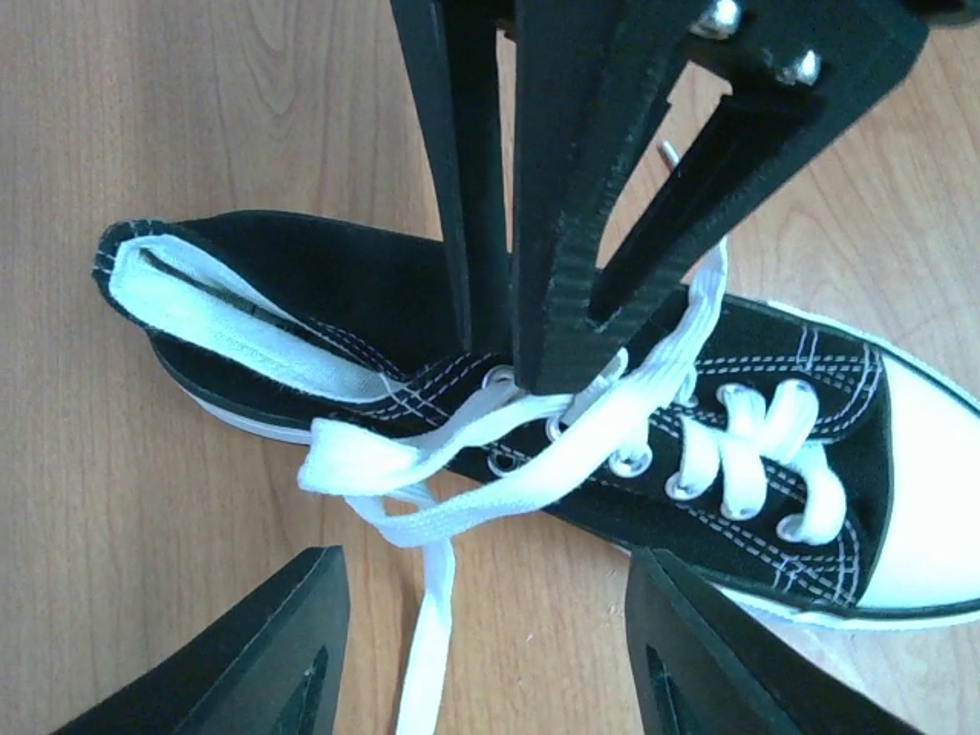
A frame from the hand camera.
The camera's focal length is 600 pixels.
Working leftmost-first in the camera view, which should be grasped before the other, the white sole at pixel [294, 435] or the shoe at pixel [763, 443]?
the white sole
Starting from the middle of the photo, should the arm slide right or left to touch the shoe at pixel [763, 443]?
right
